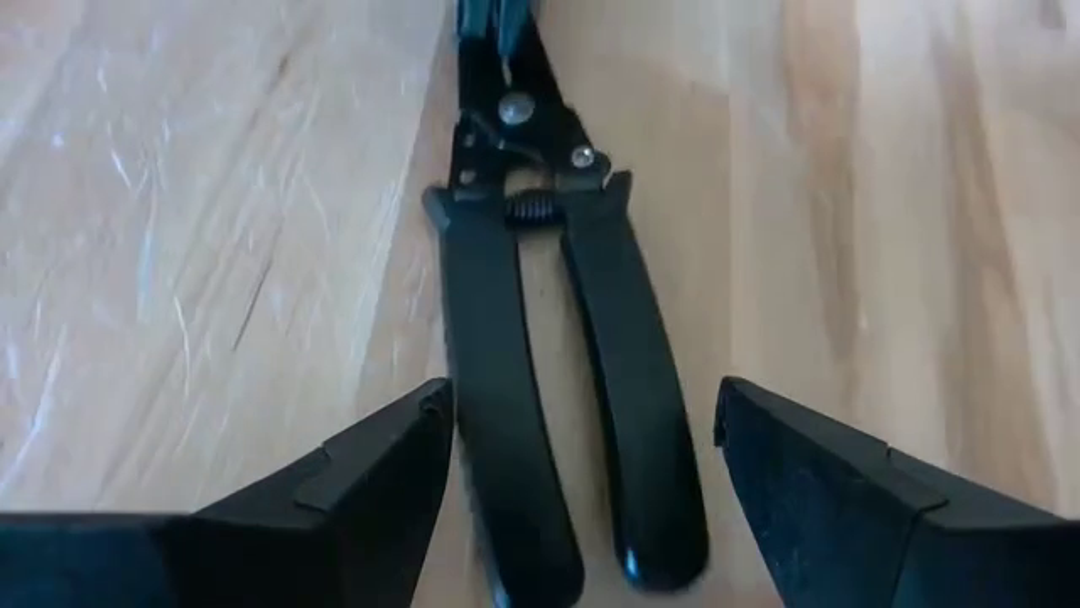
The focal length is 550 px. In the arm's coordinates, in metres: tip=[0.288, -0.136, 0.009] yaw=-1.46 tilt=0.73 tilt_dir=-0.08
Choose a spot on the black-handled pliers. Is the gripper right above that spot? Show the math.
Black-handled pliers: pixel (498, 389)
Spot straight below the gripper: (576, 417)
Error right in the image: about -0.019 m
Error up in the image: about 0.004 m
Image right, in the arm's axes = (cos(yaw), sin(yaw)) = (cos(-1.46), sin(-1.46)) = (0.111, -0.994)
Image up, in the arm's axes = (-sin(yaw), cos(yaw)) = (0.994, 0.111)
Move = error right * image right + error up * image up = -0.019 * (0.111, -0.994) + 0.004 * (0.994, 0.111) = (0.002, 0.019) m
New position = tip + move = (0.288, -0.136) + (0.002, 0.019) = (0.290, -0.117) m
Distance to move = sqrt(0.002^2 + 0.019^2) = 0.019 m
Lined up (within 0.02 m)? 0.019 < 0.02, so yes
